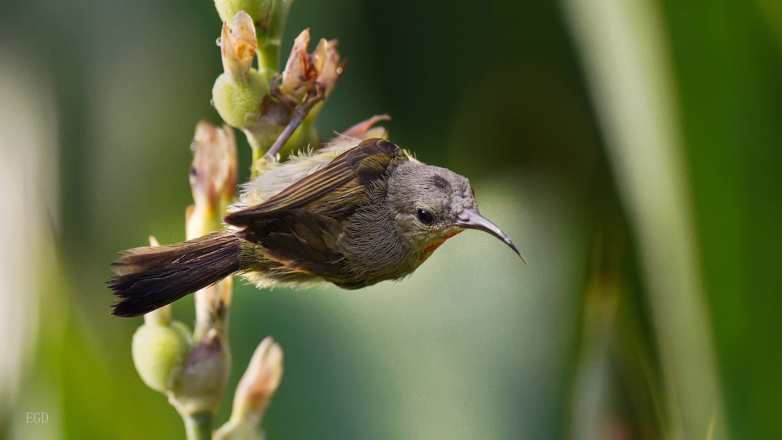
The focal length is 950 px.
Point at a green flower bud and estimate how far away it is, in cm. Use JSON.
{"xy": [202, 376], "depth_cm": 22.9}
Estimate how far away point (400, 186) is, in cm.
23.7
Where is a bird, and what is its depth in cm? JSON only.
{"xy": [315, 226], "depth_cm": 22.2}
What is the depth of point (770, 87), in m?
0.287
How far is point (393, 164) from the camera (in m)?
0.243
